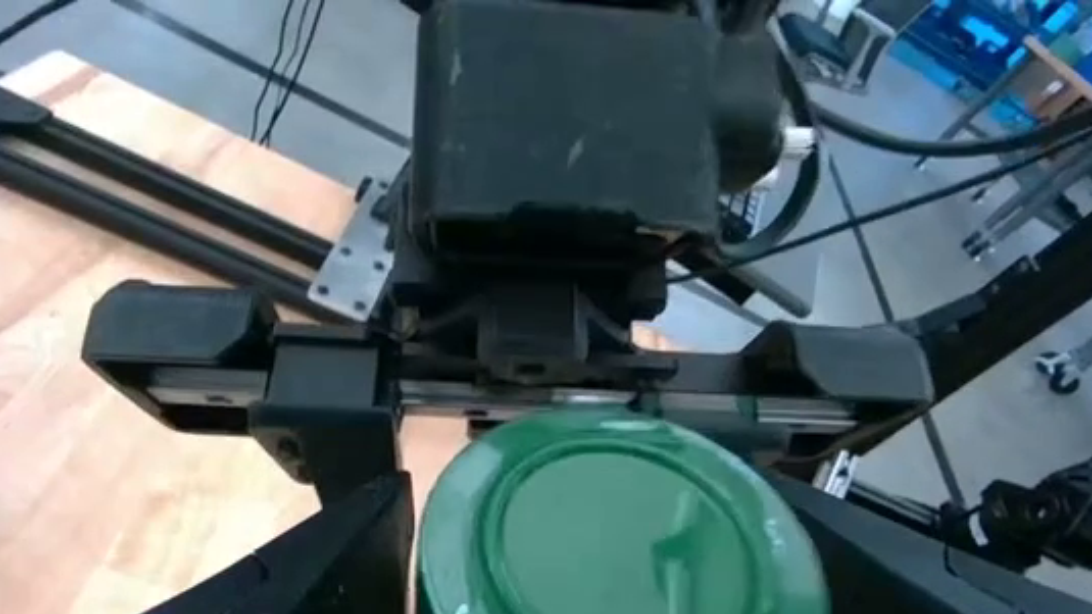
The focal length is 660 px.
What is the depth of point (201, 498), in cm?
40.4
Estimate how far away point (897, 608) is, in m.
0.068
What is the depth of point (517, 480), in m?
0.076
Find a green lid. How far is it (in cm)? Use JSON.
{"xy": [615, 555], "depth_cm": 7.1}
